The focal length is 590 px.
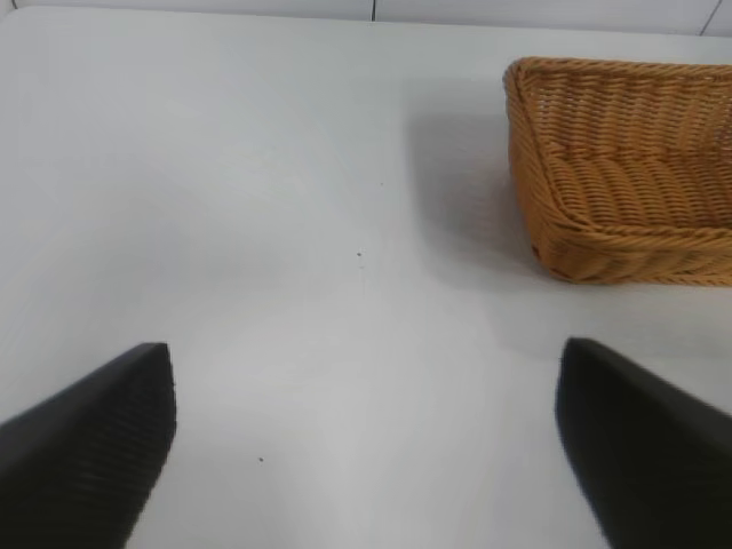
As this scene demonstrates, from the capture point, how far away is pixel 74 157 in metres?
0.494

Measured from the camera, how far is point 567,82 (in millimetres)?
485

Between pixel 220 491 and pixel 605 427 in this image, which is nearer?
pixel 605 427

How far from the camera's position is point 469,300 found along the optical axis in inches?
16.81

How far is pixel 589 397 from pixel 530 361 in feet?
0.976

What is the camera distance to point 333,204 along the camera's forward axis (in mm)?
482

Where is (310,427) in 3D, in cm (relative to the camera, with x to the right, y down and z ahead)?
(-3.8, 10.1, 35.5)

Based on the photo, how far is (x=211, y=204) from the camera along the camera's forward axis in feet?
1.549

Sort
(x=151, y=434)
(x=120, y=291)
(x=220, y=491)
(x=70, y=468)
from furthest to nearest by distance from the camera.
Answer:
(x=120, y=291) > (x=220, y=491) > (x=151, y=434) > (x=70, y=468)

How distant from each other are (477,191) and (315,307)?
0.601 ft

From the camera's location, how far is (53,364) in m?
0.372

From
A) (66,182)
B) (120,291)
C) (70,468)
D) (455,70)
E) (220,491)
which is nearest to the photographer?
(70,468)

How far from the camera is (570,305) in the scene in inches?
16.90

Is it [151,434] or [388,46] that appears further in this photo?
[388,46]

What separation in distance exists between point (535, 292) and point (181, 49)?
0.425 metres

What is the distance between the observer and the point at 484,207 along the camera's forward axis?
49.2 centimetres

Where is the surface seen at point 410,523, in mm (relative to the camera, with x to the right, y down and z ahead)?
(20, 144, 324)

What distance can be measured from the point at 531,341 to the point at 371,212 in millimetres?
163

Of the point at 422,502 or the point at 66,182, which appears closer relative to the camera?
the point at 422,502

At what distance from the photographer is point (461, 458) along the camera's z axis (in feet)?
1.148

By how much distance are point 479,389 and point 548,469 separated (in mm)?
61

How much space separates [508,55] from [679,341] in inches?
14.31

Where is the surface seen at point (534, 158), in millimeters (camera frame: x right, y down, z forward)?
(111, -69, 407)
